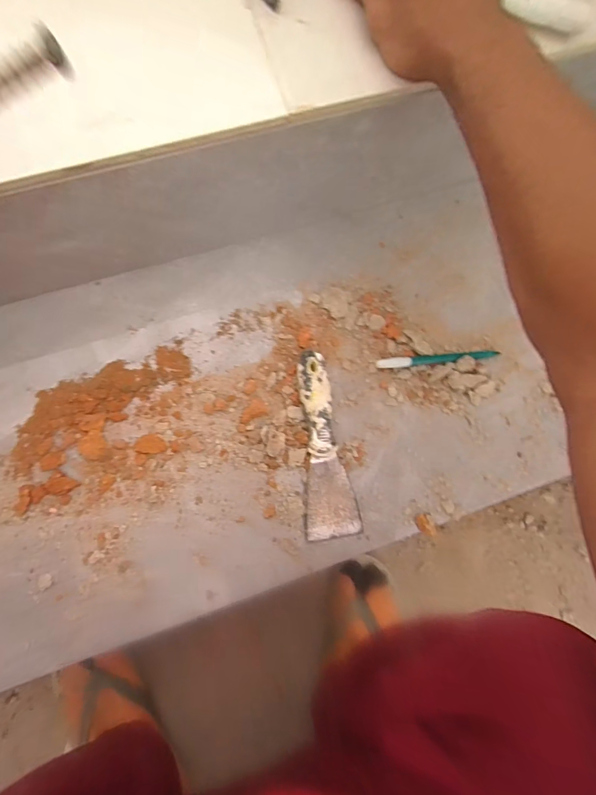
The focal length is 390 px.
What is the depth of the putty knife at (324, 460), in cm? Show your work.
Edge pixels: (314, 351), (335, 539)
True span across the line of sight ≈ 19.6 cm
Span in pixels = sqrt((335 - 314)^2 + (539 - 351)^2) = 189 px
Distance from the camera = focal length * true span / span in pixels = 390 * 19.6 / 189 = 40.4 cm
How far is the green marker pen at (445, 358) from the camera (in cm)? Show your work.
Edge pixels: (375, 364), (498, 355)
True span across the line of sight ≈ 13.6 cm
Span in pixels = sqrt((498 - 375)^2 + (364 - 355)^2) = 123 px
Distance from the camera = focal length * true span / span in pixels = 390 * 13.6 / 123 = 43.1 cm
